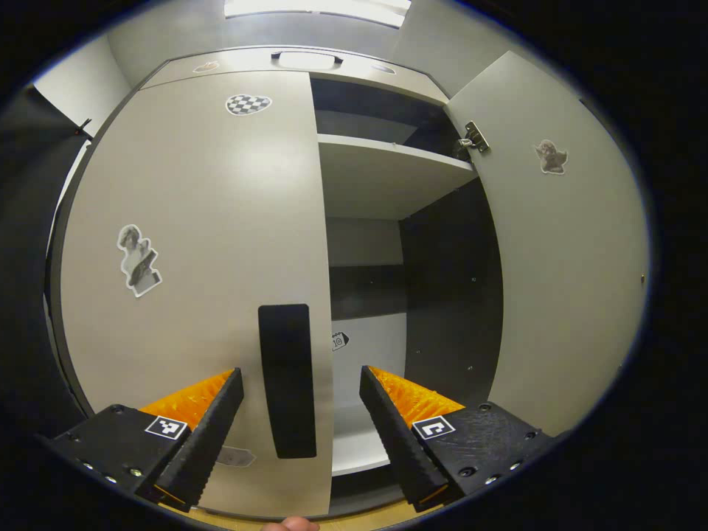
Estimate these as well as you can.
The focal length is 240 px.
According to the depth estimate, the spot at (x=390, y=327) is 49.5 cm from the camera.
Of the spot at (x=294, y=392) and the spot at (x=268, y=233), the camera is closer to the spot at (x=294, y=392).
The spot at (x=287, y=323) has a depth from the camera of 11.8 cm.
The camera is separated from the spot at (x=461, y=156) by 28.9 cm.
